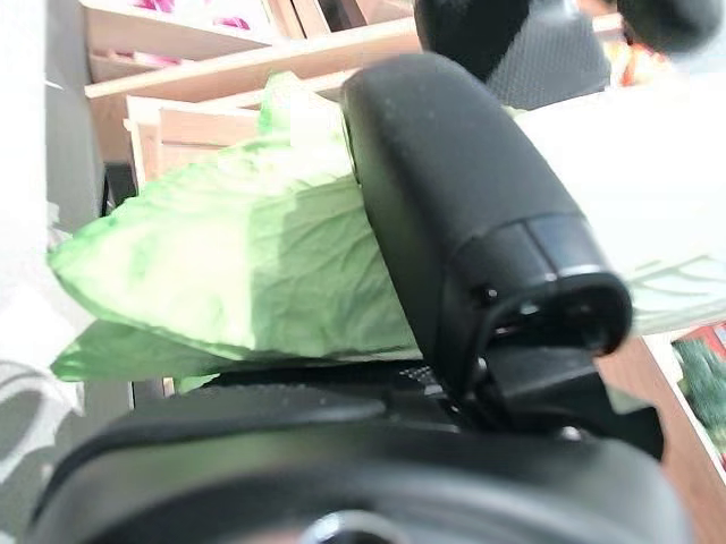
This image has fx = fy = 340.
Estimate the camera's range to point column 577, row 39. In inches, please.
Roughly 6.4 inches.
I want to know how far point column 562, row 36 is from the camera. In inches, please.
Roughly 6.4 inches.
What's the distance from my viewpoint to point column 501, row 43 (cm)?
Roughly 16.9 centimeters.
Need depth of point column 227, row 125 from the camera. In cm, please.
Roughly 44.4 centimeters.
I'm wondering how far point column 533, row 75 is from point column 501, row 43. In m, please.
Roughly 0.022 meters.
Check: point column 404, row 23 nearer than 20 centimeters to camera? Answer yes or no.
No.
